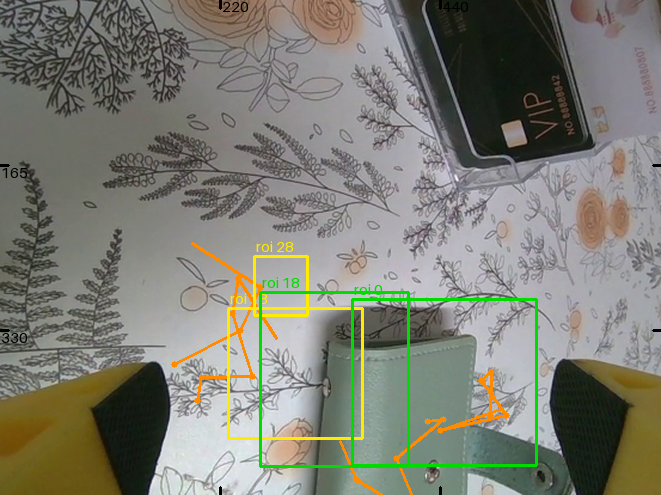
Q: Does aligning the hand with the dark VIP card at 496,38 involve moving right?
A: yes
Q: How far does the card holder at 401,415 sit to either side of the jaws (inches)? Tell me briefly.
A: That's 0.7 inches right.
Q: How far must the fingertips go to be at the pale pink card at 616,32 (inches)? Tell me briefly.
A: 5.9 inches away.
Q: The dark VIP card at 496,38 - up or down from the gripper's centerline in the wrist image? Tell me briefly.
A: Looks like up.
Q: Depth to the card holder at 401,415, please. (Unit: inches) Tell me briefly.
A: I'd say 6.8 inches.
